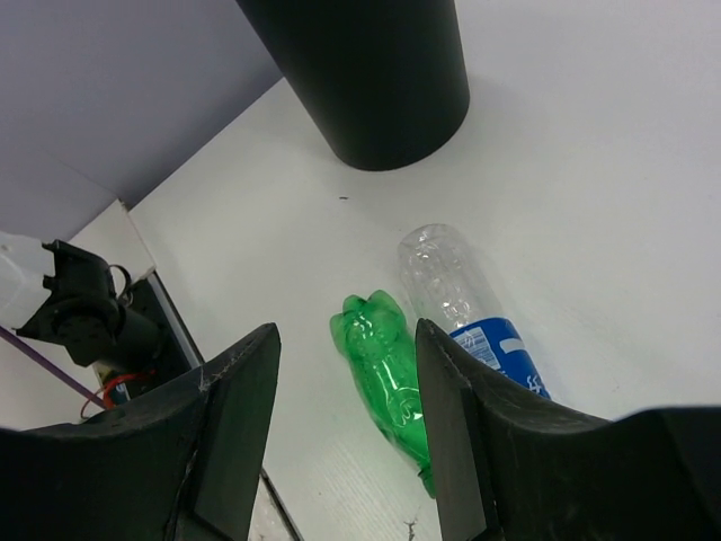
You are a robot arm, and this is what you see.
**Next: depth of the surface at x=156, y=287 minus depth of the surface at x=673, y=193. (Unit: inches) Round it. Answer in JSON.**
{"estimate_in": 7}

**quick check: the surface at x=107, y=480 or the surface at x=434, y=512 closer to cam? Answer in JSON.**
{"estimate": "surface at x=107, y=480"}

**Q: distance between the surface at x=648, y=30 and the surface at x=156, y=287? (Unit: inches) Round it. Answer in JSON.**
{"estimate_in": 24}

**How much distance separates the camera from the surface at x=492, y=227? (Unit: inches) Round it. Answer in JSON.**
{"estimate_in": 16}

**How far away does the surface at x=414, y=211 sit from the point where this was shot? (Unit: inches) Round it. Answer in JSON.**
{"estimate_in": 18}

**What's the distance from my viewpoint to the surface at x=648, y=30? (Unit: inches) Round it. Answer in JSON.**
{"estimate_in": 18}

